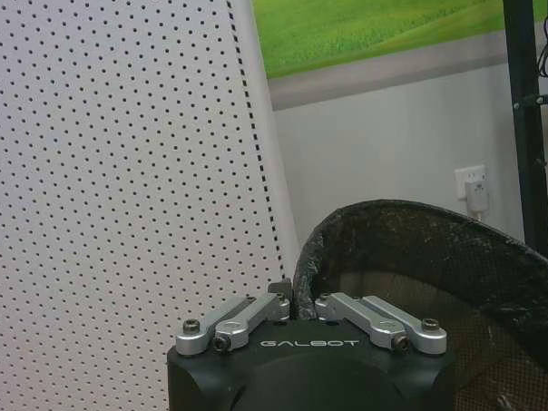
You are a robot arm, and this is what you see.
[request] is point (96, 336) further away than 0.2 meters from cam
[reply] Yes.
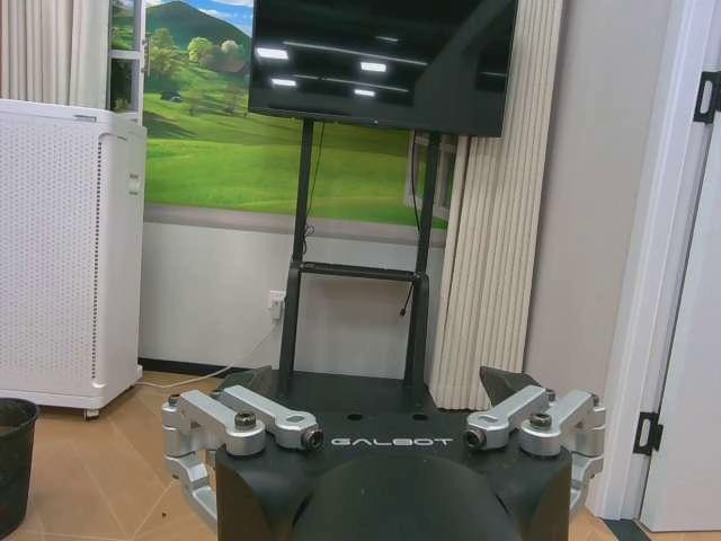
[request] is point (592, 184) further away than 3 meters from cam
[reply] No.
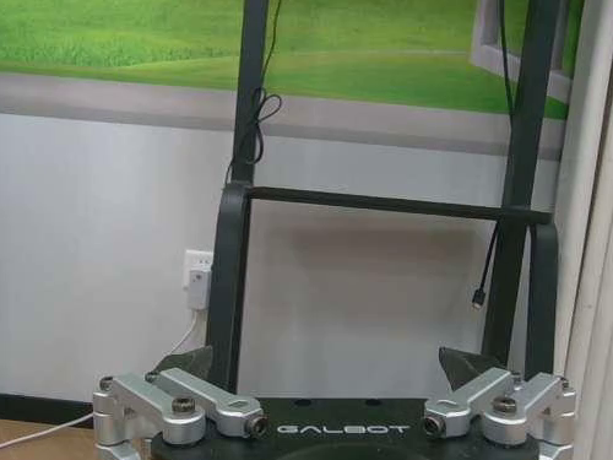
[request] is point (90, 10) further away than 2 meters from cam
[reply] No.
